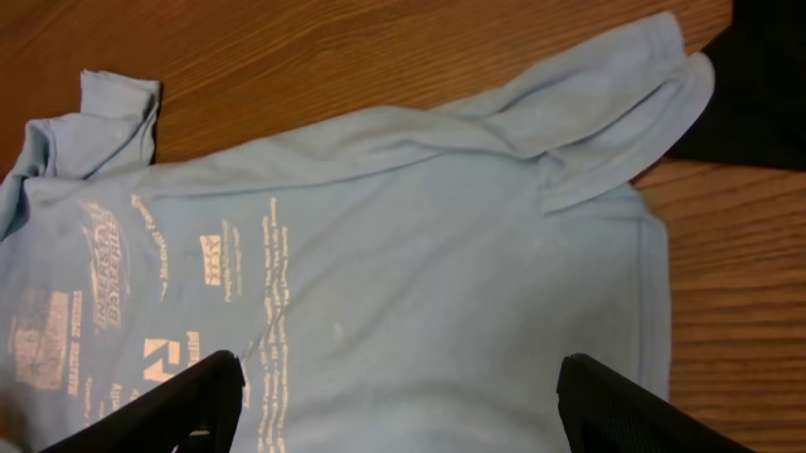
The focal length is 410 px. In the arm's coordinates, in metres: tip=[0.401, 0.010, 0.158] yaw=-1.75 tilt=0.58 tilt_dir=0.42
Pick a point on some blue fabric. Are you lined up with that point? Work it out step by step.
Blue fabric: at (407, 251)
Going straight down, the gripper lands at: (493, 293)
Offset right in the picture ≈ -0.056 m
Offset up in the picture ≈ 0.025 m
Picture right, in the arm's axes = (cos(yaw), sin(yaw)) = (cos(-1.75), sin(-1.75)) = (-0.178, -0.984)
Picture up, in the arm's axes = (-sin(yaw), cos(yaw)) = (0.984, -0.178)
Move = offset right · picture right + offset up · picture up = -0.056 · (-0.178, -0.984) + 0.025 · (0.984, -0.178) = (0.035, 0.051) m
Goal = tip + move = (0.401, 0.010) + (0.035, 0.051) = (0.436, 0.061) m
Length of the move = √(0.035² + 0.051²) = 0.062 m
Lined up (within 0.02 m)? 0.062 ≥ 0.02, so no
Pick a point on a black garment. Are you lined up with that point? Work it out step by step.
Black garment: at (748, 131)
Going straight down, the gripper lands at: (493, 293)
Offset right in the picture ≈ 0.127 m
Offset up in the picture ≈ 0.088 m
Picture right, in the arm's axes = (cos(yaw), sin(yaw)) = (cos(-1.75), sin(-1.75)) = (-0.178, -0.984)
Picture up, in the arm's axes = (-sin(yaw), cos(yaw)) = (0.984, -0.178)
Move = offset right · picture right + offset up · picture up = 0.127 · (-0.178, -0.984) + 0.088 · (0.984, -0.178) = (0.064, -0.141) m
Goal = tip + move = (0.401, 0.010) + (0.064, -0.141) = (0.465, -0.131) m
Length of the move = √(0.064² + (-0.141)²) = 0.155 m
Lined up (within 0.02 m)? 0.155 ≥ 0.02, so no
